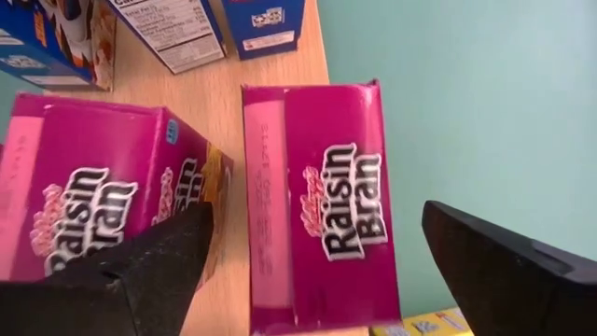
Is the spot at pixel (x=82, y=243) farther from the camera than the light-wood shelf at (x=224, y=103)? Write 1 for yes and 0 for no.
0
